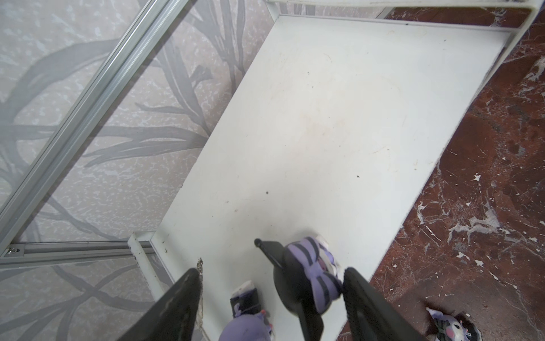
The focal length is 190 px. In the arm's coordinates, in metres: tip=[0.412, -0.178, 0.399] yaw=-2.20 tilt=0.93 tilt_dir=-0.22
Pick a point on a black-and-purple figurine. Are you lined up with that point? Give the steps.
Black-and-purple figurine: at (309, 274)
Going straight down, the gripper lands at: (276, 278)
Error right in the picture ~ 0.020 m
Error up in the picture ~ 0.003 m
Picture right, in the arm's axes = (cos(yaw), sin(yaw)) = (cos(-2.20), sin(-2.20)) = (-0.589, -0.808)
Picture up, in the arm's axes = (-sin(yaw), cos(yaw)) = (0.808, -0.589)
Move = error right * picture right + error up * picture up = 0.020 * (-0.589, -0.808) + 0.003 * (0.808, -0.589) = (-0.009, -0.018) m
New position = tip + move = (0.412, -0.178) + (-0.009, -0.018) = (0.403, -0.196) m
Length of the move = sqrt((-0.009)**2 + (-0.018)**2) = 0.02012 m
Lined up (within 0.02 m)? 0.02012 >= 0.02, so no
